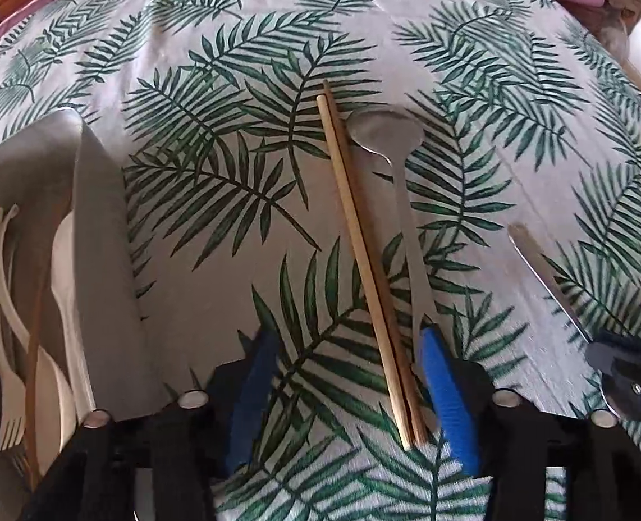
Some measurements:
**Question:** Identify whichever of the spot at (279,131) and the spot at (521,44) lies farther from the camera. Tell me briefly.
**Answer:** The spot at (521,44) lies farther out.

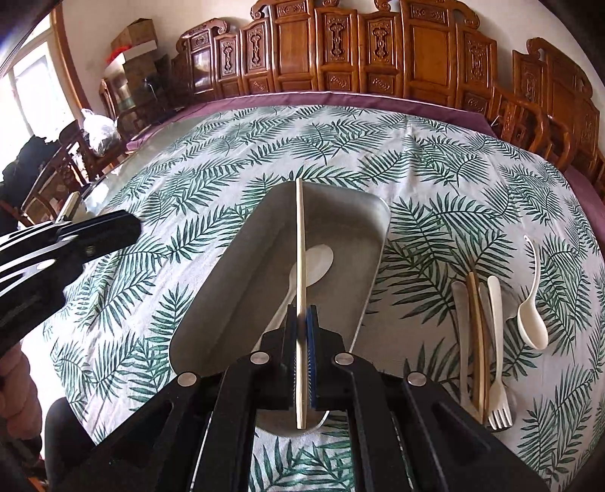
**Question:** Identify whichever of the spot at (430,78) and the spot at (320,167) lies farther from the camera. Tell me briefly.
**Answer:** The spot at (430,78) lies farther out.

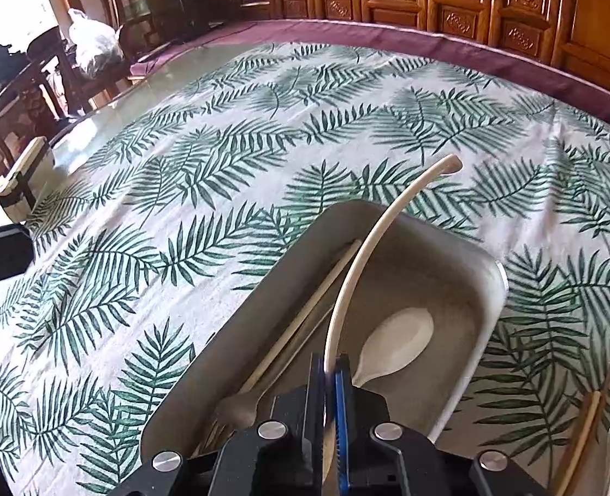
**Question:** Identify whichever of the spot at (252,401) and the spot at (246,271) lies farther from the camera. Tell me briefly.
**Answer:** The spot at (246,271) lies farther out.

